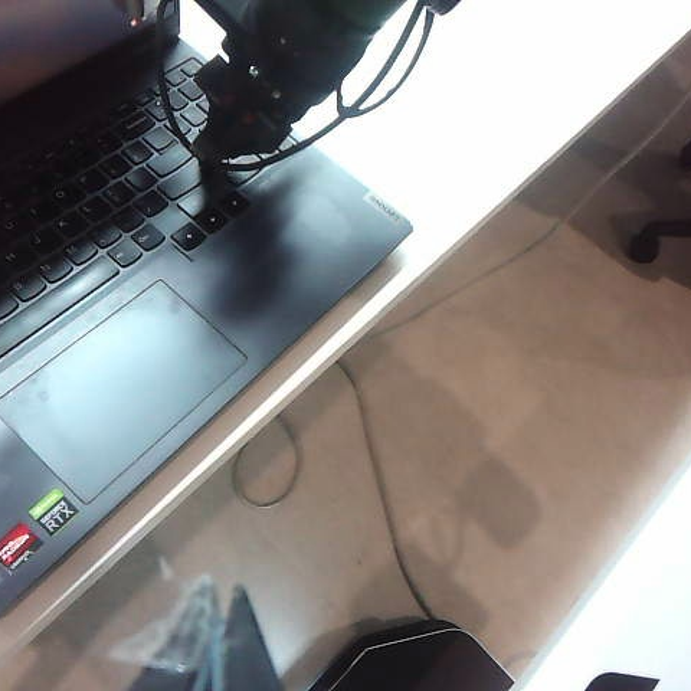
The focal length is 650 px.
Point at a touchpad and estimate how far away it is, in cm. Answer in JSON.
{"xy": [115, 392], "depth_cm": 36.2}
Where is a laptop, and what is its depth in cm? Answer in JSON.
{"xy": [42, 301], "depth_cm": 38.1}
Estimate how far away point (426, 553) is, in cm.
114.2
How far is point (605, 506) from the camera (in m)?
1.247
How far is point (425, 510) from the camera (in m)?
1.179
